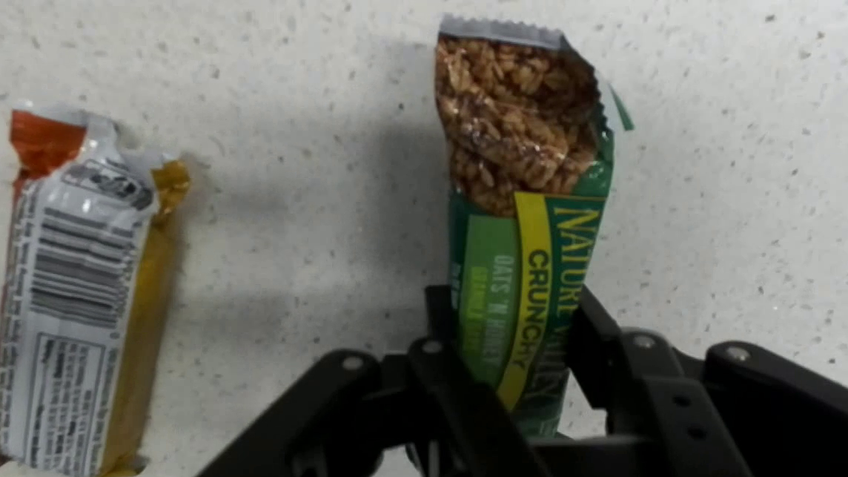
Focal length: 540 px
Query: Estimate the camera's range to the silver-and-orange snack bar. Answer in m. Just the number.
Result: 0.153
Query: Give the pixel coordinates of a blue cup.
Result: Can't see any blue cup
